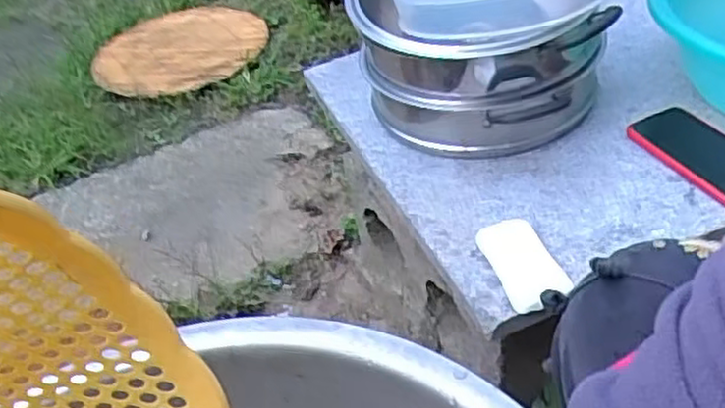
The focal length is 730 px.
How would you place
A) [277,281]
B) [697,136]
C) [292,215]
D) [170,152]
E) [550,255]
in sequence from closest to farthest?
[550,255], [697,136], [277,281], [292,215], [170,152]

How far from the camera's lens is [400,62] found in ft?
2.873

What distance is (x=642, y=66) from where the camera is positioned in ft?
3.096

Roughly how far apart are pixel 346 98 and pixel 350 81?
2.9cm

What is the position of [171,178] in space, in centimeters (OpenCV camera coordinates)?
(-38.1, -5.2, 146.1)

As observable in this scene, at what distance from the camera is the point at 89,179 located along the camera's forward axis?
4.930 ft

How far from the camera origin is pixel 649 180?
0.775 meters

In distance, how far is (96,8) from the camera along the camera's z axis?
2231 mm

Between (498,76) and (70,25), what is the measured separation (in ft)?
5.759

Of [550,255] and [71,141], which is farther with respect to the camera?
[71,141]

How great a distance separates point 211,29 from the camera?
1946 mm

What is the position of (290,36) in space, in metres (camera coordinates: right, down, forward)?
(-0.182, -0.422, 1.848)

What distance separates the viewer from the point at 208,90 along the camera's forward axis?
170.3 centimetres

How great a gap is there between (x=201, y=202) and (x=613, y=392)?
1143 millimetres

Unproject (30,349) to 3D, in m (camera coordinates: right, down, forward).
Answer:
(-0.193, 0.085, 0.426)

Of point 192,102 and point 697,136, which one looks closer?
point 697,136

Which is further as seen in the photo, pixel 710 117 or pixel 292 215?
pixel 292 215

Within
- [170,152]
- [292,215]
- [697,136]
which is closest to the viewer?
[697,136]

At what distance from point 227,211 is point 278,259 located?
186 millimetres

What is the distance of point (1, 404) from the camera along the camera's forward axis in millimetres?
424

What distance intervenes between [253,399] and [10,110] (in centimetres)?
139.0

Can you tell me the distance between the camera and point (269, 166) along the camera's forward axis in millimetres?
1435

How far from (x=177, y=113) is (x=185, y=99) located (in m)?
0.054
